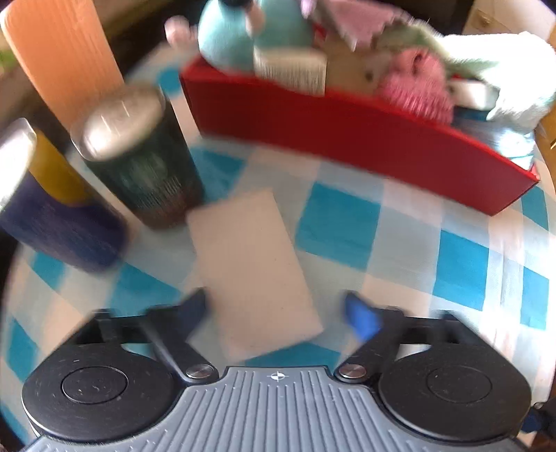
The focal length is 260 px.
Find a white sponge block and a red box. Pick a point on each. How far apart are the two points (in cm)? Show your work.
White sponge block: pixel (261, 301), depth ≈ 13.7 cm
Red box: pixel (364, 132), depth ≈ 15.5 cm
Difference in the image plane ≈ 12.2 cm
Depth difference = 15.5 - 13.7 = 1.8 cm
Distance = sqrt(difference in the image plane^2 + depth difference^2) = sqrt(12.2^2 + 1.8^2) = 12.3 cm
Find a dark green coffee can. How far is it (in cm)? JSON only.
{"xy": [130, 140], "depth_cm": 9.4}
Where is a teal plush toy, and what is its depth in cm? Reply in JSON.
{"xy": [232, 27], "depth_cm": 10.7}
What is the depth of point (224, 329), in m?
0.134
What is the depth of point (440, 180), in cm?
16.9
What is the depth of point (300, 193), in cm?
18.7
